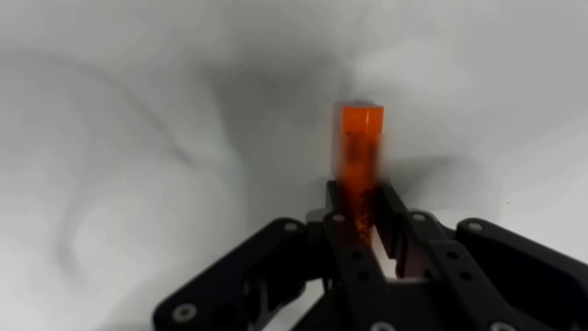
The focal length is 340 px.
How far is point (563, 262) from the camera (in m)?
0.101
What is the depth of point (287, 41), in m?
0.153
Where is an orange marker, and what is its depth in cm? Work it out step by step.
Pixel: (362, 116)
Edges: (339, 171), (377, 174)
Apparent span = sqrt((377 - 339)^2 + (174 - 171)^2) = 38 px
True span: about 1.7 cm
Depth = focal length * true span / apparent span = 340 * 1.7 / 38 = 15.2 cm
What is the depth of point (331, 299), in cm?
8.9
